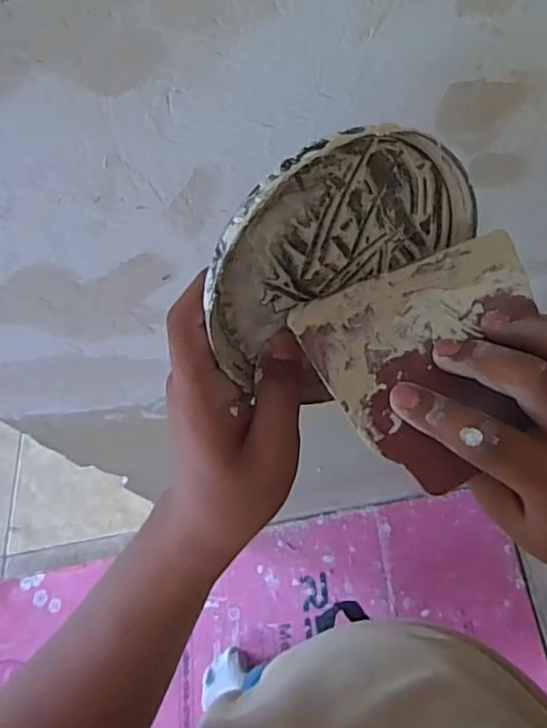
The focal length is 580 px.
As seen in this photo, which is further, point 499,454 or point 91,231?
point 91,231

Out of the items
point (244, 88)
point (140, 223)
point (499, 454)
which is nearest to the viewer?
point (499, 454)

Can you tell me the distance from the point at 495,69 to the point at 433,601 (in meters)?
1.32

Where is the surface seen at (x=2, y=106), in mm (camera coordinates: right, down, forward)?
(-126, -123, 272)

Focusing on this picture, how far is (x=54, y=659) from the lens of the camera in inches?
14.53

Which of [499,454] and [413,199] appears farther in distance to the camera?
[413,199]

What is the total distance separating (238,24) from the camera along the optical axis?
23.5 cm

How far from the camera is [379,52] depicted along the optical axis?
0.25 meters

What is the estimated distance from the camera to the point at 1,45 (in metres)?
0.24

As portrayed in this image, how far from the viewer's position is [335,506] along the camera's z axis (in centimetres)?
148.0

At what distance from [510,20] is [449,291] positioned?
5.40 inches

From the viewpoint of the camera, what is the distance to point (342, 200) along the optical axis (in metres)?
0.26

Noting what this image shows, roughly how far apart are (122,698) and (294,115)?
0.33 meters

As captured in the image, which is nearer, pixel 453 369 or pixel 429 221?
pixel 453 369

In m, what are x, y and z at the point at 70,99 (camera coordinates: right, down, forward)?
(-0.095, -0.127, 0.269)

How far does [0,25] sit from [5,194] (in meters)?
0.11

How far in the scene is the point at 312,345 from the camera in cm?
28.2

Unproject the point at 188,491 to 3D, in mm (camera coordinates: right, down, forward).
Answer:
(-38, 56, 308)

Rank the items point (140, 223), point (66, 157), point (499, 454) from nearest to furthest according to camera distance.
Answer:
1. point (499, 454)
2. point (66, 157)
3. point (140, 223)

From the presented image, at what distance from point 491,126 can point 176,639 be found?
1.143 ft

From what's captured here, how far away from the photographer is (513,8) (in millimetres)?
230

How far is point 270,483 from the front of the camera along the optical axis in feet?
0.99

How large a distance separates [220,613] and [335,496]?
0.34 meters
